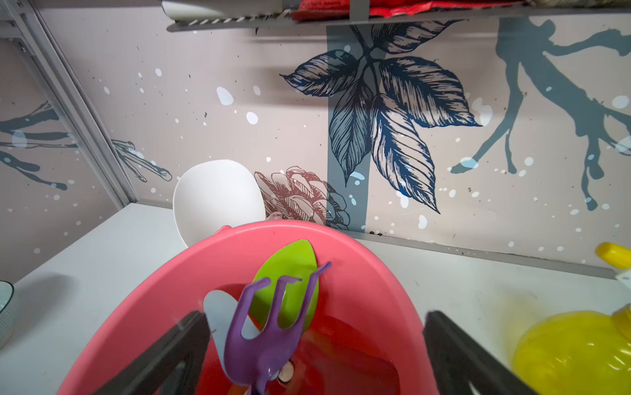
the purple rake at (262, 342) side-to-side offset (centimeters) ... left: 4.4
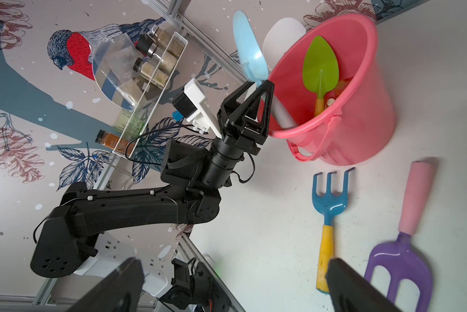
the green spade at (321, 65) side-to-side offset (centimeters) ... right: 17.0
